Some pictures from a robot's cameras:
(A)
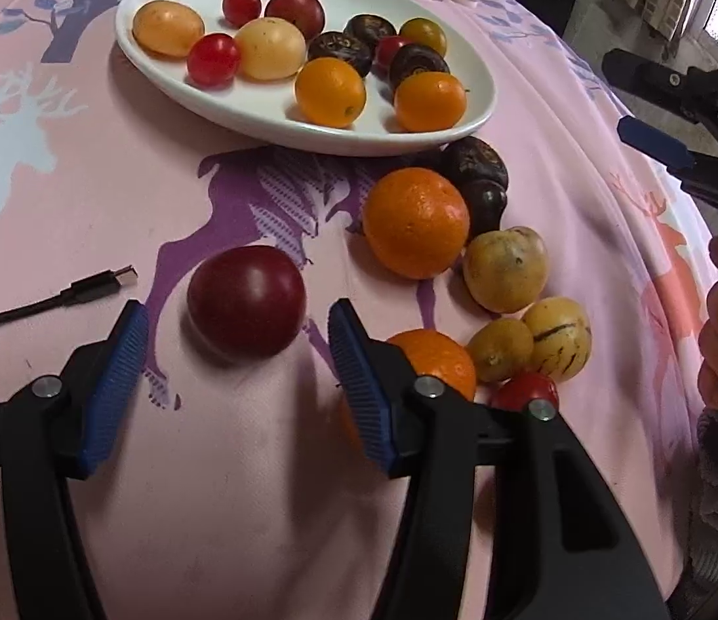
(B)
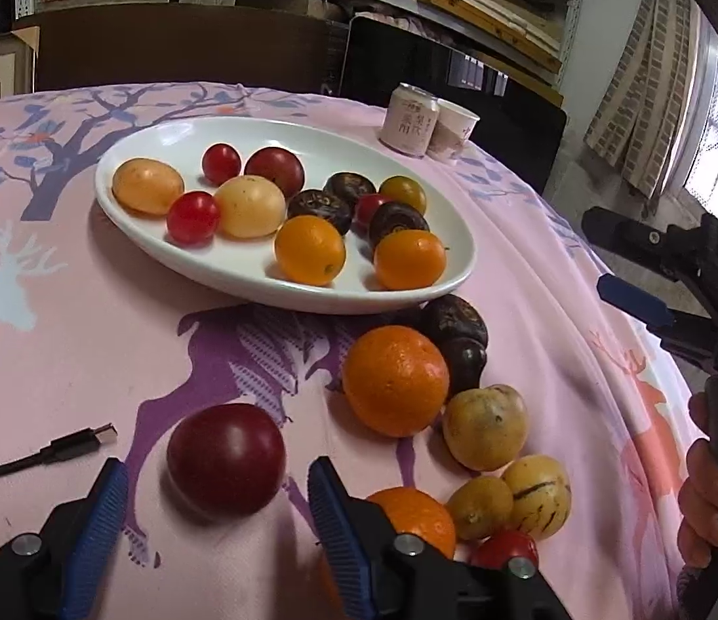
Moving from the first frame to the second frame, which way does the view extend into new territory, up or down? up
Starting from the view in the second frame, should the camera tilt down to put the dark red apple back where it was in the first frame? yes
